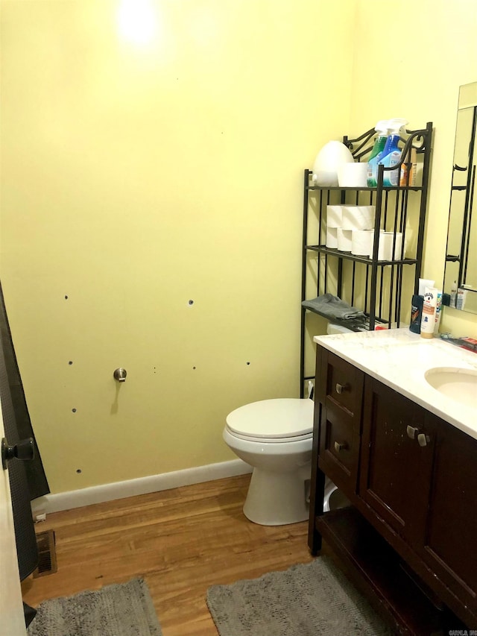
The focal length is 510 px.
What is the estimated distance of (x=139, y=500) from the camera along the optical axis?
7.84 feet

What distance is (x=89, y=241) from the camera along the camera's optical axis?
213 cm

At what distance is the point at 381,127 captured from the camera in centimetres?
196

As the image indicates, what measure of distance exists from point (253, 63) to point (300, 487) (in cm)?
184

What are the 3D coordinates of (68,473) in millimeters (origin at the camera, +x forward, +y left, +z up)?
(2295, 760, -692)

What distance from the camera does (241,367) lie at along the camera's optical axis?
2498 mm

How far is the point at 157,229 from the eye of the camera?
222 centimetres

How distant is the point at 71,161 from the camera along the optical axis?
6.72ft

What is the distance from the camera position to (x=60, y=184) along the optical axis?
205 cm

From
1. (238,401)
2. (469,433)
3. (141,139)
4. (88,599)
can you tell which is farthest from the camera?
(238,401)

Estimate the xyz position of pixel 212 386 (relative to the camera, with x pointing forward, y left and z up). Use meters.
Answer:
(2.47, 0.12, -0.33)

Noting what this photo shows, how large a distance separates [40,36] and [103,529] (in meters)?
1.97

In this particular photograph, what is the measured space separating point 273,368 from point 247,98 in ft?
4.11

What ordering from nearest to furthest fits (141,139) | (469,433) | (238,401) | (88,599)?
(469,433) → (88,599) → (141,139) → (238,401)

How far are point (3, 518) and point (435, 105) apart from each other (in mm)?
1865

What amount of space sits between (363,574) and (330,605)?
0.20m

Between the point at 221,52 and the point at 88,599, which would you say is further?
the point at 221,52

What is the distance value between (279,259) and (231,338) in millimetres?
444

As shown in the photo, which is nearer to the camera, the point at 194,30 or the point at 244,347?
the point at 194,30

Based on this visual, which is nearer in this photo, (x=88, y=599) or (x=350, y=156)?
(x=88, y=599)

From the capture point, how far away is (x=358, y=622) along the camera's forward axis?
66.4 inches

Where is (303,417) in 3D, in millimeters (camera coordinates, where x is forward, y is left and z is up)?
(2195, -278, -426)

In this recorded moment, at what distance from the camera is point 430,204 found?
1936 millimetres
